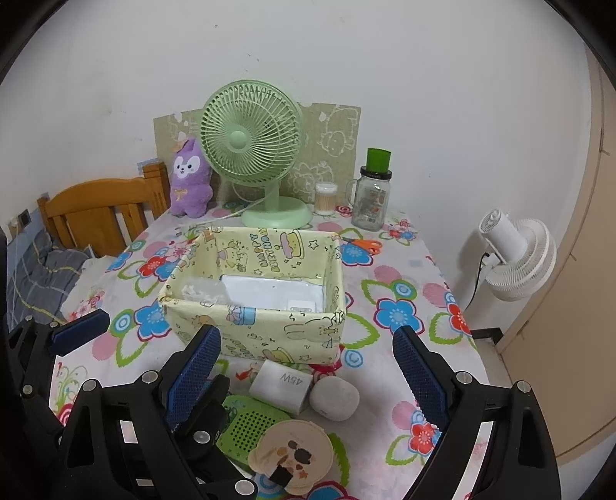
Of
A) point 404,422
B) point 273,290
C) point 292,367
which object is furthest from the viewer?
point 273,290

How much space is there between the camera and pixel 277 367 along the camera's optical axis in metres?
0.242

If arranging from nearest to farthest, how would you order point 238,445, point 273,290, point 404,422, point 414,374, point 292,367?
point 414,374 → point 238,445 → point 404,422 → point 292,367 → point 273,290

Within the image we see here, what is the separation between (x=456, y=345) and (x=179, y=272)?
39.2 centimetres

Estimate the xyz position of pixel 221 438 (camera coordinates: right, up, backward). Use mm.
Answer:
(-87, -179, -183)

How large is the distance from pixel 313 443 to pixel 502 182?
34.63 inches

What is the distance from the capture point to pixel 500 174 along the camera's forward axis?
1.794 feet

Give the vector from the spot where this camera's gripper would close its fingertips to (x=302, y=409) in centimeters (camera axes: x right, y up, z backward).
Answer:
(-0.6, -11.8, -8.9)

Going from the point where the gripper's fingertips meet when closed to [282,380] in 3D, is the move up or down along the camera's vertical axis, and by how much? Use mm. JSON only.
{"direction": "down", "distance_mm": 87}

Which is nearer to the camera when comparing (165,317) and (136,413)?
(136,413)

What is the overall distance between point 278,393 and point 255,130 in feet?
1.281

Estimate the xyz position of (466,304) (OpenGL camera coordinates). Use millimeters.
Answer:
(583, -149, -715)

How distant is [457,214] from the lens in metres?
0.655

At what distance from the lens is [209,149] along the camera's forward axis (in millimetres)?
400

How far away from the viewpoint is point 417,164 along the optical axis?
1.897 feet

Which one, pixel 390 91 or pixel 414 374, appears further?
pixel 390 91

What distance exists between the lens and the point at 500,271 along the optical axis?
1.796ft

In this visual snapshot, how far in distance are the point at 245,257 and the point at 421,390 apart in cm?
31.7

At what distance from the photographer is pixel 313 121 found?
1.751 feet

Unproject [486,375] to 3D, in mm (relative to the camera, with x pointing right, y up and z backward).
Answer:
(257, -161, -238)

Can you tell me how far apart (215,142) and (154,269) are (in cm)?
27.5

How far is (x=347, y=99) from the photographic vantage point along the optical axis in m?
0.491

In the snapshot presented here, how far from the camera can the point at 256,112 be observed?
1.095ft

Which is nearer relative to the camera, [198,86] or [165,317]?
[165,317]

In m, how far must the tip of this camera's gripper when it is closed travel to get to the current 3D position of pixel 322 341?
0.116

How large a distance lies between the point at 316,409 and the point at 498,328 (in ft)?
4.720

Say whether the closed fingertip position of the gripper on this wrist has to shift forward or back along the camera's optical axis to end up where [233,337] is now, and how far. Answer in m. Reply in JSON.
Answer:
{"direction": "forward", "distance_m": 0.109}
